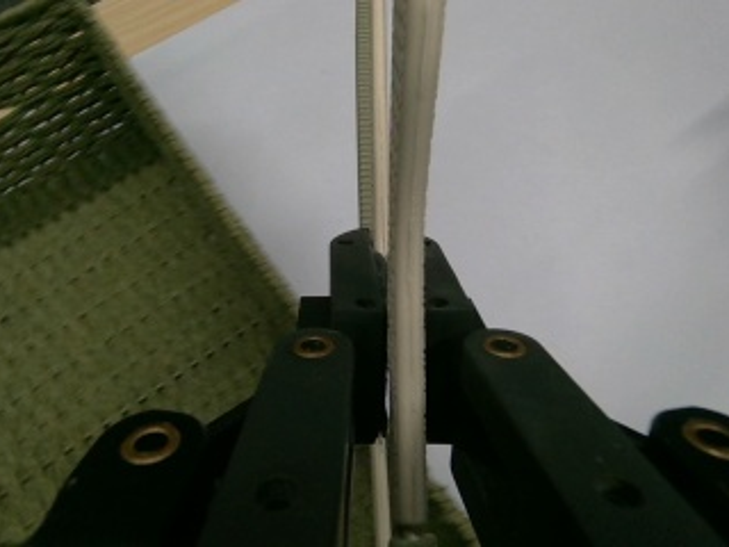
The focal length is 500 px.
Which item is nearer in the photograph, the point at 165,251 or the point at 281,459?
the point at 281,459

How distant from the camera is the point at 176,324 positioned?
31.8 centimetres

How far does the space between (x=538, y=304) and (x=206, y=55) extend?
1.083 feet

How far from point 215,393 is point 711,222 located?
370mm

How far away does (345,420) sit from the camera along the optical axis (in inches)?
2.42

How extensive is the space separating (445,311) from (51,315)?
0.320 m

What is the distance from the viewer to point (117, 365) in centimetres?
30.7

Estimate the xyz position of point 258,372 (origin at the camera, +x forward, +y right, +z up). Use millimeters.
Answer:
(307, -66, -62)

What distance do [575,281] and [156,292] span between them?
285 mm

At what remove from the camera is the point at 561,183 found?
1.230 ft

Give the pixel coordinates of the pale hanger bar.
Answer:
(408,229)

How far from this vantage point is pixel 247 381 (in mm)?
305

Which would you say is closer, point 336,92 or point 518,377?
point 518,377

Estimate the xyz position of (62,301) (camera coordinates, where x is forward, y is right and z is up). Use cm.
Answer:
(32.2, -20.1, -1.9)

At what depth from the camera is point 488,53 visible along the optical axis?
42.1cm

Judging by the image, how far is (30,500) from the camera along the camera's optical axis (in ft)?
0.911

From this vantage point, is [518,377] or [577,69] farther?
[577,69]

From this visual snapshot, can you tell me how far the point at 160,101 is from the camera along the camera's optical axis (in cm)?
39.0

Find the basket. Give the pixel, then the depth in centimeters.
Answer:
(37,331), 31.4 centimeters
